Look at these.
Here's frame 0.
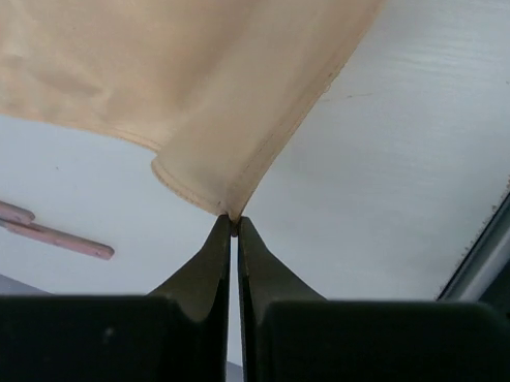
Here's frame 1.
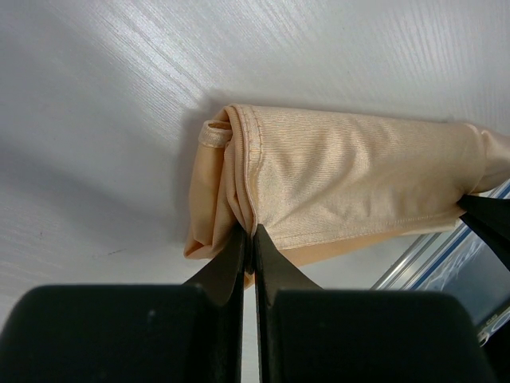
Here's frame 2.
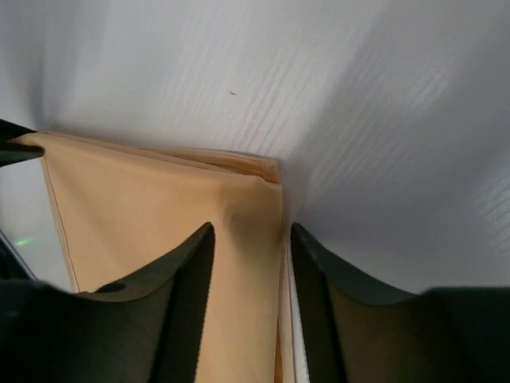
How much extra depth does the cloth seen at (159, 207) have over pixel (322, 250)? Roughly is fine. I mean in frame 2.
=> Relative to pixel (322, 250), the cloth seen at (159, 207) is further back by 3 inches.
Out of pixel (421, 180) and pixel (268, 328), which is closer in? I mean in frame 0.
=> Between pixel (421, 180) and pixel (268, 328), the lens is nearest to pixel (268, 328).
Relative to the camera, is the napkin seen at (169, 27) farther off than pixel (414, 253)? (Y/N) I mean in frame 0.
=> N.
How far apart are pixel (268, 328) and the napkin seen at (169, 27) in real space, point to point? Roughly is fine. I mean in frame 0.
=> The real-world distance between pixel (268, 328) and the napkin seen at (169, 27) is approximately 8 inches.
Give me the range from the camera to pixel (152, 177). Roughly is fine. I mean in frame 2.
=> Along the camera's viewing axis, pixel (152, 177) is 7 inches out.
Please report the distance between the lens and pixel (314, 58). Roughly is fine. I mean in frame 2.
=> Pixel (314, 58) sits 5 inches from the camera.
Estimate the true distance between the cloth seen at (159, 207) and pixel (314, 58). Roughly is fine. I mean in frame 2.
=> Straight-line distance, the cloth seen at (159, 207) to pixel (314, 58): 5 inches.
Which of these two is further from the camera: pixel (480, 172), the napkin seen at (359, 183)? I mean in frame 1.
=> Ranking pixel (480, 172) and the napkin seen at (359, 183) by depth, the farther comes out as pixel (480, 172).
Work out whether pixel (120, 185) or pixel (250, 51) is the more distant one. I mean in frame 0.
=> Given pixel (120, 185) and pixel (250, 51), the farther one from the lens is pixel (120, 185).
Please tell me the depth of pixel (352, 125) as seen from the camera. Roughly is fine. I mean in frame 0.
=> Judging by eye, pixel (352, 125) is 8 inches from the camera.
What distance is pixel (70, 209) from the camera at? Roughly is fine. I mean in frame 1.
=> The distance from the camera to pixel (70, 209) comes out to 5 inches.
